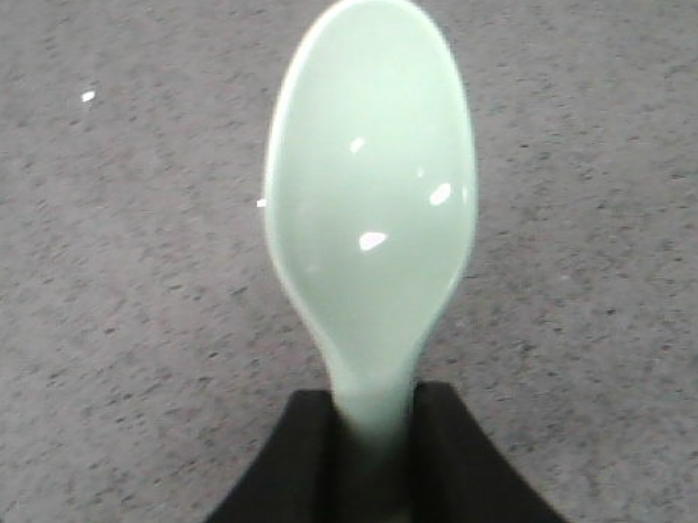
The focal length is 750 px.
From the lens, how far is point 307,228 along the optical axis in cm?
11.8

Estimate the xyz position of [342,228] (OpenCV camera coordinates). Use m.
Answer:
(-0.001, -0.005, 0.118)

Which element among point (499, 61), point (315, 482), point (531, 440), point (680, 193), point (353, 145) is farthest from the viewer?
point (499, 61)

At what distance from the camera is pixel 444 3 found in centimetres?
42.4

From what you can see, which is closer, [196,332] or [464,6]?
[196,332]

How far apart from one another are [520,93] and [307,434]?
0.338 metres

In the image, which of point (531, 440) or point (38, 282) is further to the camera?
point (38, 282)

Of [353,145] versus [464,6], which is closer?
[353,145]

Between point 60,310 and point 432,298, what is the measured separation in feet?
0.992

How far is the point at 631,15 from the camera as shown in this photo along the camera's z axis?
41.2 centimetres

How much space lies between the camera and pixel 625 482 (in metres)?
0.338

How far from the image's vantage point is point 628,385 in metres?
0.351

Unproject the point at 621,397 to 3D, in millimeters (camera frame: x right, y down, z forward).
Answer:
(127, 63, 350)

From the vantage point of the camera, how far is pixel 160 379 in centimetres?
36.5

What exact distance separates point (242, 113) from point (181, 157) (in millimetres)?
41

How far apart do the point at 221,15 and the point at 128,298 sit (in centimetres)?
17.2

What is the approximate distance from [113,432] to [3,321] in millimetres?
81

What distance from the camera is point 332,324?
12.0cm

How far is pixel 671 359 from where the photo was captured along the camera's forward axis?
35.3cm

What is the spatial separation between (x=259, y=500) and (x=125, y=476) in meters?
0.293

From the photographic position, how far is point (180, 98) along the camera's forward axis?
41.6cm

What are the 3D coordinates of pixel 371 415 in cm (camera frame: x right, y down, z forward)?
(0.4, 2.4, 11.7)

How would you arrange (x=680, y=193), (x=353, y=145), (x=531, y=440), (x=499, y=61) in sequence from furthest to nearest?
(x=499, y=61), (x=680, y=193), (x=531, y=440), (x=353, y=145)
